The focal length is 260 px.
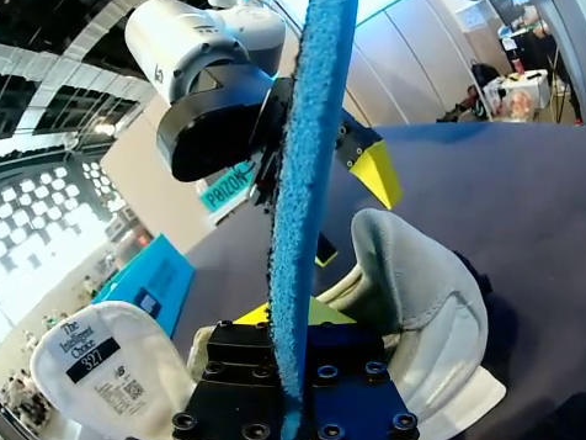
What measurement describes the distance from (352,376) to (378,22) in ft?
8.139

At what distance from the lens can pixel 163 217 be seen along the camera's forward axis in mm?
2394

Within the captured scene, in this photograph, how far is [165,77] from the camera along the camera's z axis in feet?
0.650

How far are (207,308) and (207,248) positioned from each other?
39.4cm

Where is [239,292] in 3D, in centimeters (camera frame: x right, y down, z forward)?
(-8.7, 12.0, 41.0)

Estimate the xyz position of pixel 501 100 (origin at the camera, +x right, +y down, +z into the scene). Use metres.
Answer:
(1.698, -0.919, 1.433)

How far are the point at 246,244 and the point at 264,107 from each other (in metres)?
0.439

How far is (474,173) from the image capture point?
0.245m

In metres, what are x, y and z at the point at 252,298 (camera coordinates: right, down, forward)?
(-0.058, 0.115, 0.366)

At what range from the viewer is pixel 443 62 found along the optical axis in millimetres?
1830

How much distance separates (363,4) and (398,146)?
1499mm

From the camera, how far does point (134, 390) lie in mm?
100

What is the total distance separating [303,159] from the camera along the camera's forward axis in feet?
0.155

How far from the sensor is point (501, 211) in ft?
0.594

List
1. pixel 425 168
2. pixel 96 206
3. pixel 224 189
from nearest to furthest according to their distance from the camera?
pixel 425 168, pixel 224 189, pixel 96 206

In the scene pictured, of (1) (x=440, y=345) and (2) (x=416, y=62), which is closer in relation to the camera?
(1) (x=440, y=345)

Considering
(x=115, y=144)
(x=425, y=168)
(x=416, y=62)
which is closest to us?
(x=425, y=168)

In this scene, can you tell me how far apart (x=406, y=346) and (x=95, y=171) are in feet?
22.676

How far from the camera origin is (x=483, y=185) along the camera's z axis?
222mm

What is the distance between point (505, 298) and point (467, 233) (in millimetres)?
83

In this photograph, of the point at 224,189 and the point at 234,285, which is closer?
the point at 234,285

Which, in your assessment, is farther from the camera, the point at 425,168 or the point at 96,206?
the point at 96,206

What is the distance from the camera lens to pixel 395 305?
8.7cm
